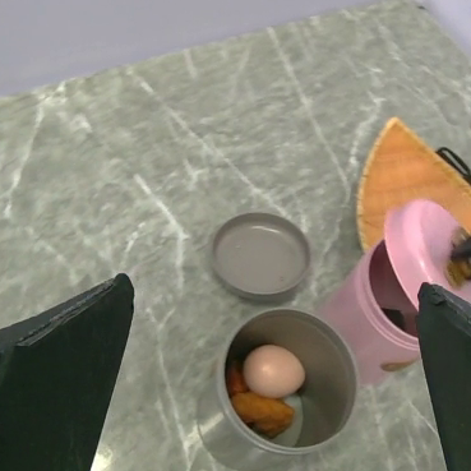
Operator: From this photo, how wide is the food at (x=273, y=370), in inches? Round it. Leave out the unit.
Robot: 2
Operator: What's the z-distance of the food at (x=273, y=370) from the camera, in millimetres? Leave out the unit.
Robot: 441
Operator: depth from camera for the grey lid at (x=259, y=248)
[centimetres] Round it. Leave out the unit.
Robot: 58
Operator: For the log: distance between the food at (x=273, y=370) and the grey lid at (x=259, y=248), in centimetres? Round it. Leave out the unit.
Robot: 17
